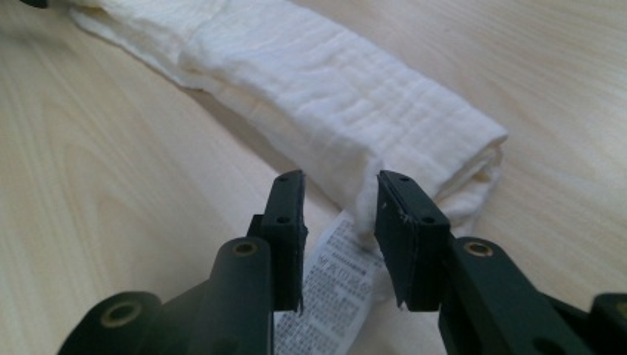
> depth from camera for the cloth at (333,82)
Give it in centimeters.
Maybe 14 centimeters.
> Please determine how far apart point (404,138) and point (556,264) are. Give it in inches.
Looks like 3 inches.
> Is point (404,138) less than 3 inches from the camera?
No.
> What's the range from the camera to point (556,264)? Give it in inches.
About 5 inches.
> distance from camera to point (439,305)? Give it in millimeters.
Looks like 76 millimeters.
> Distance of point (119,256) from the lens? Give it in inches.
5 inches or so.
